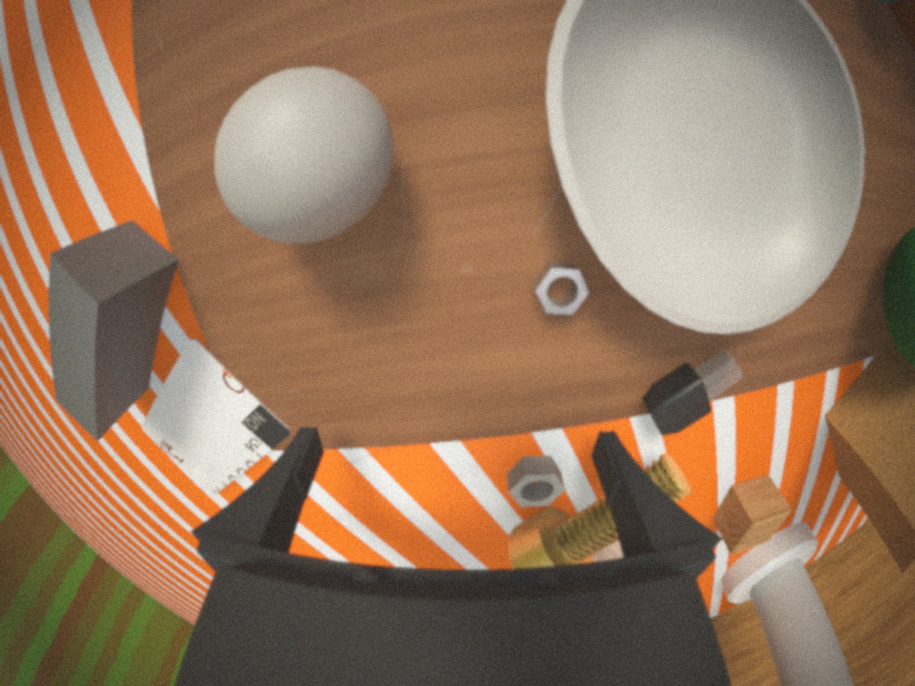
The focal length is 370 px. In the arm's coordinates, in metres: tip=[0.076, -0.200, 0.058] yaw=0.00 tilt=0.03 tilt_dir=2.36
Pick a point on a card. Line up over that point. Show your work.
Card: pixel (211, 421)
Spot straight below the gripper: (459, 415)
Gap right in the picture ≈ -0.105 m
Gap up in the picture ≈ -0.012 m
Picture right, in the arm's axes = (cos(yaw), sin(yaw)) = (cos(0.00), sin(0.00)) = (1.000, 0.000)
Picture up, in the arm's axes = (-sin(yaw), cos(yaw)) = (0.000, 1.000)
Move = gap right × picture right + gap up × picture up = -0.105 × (1.000, 0.000) + (-0.012) × (0.000, 1.000) = (-0.105, -0.012) m
Goal = tip + move = (0.076, -0.200) + (-0.105, -0.012) = (-0.029, -0.212) m
Length of the move = √((-0.105)² + (-0.012)²) = 0.106 m
Lined up before the move (within 0.02 m)? 0.106 ≥ 0.02, so no
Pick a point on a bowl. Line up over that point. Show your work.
Bowl: pixel (707, 151)
Spot straight below the gripper: (459, 415)
Gap right in the picture ≈ 0.068 m
Gap up in the picture ≈ 0.092 m
Picture right, in the arm's axes = (cos(yaw), sin(yaw)) = (cos(0.00), sin(0.00)) = (1.000, 0.000)
Picture up, in the arm's axes = (-sin(yaw), cos(yaw)) = (0.000, 1.000)
Move = gap right × picture right + gap up × picture up = 0.068 × (1.000, 0.000) + 0.092 × (0.000, 1.000) = (0.068, 0.092) m
Goal = tip + move = (0.076, -0.200) + (0.068, 0.092) = (0.144, -0.108) m
Length of the move = √(0.068² + 0.092²) = 0.114 m
Lined up before the move (within 0.02 m)? 0.114 ≥ 0.02, so no
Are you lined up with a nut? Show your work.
Nut: pixel (538, 489)
Spot straight below the gripper: (459, 415)
Gap right in the picture ≈ 0.033 m
Gap up in the picture ≈ -0.037 m
Picture right, in the arm's axes = (cos(yaw), sin(yaw)) = (cos(0.00), sin(0.00)) = (1.000, 0.000)
Picture up, in the arm's axes = (-sin(yaw), cos(yaw)) = (0.000, 1.000)
Move = gap right × picture right + gap up × picture up = 0.033 × (1.000, 0.000) + (-0.037) × (0.000, 1.000) = (0.033, -0.037) m
Goal = tip + move = (0.076, -0.200) + (0.033, -0.037) = (0.109, -0.237) m
Length of the move = √(0.033² + (-0.037)²) = 0.050 m
Lined up (within 0.02 m)? 0.050 ≥ 0.02, so no
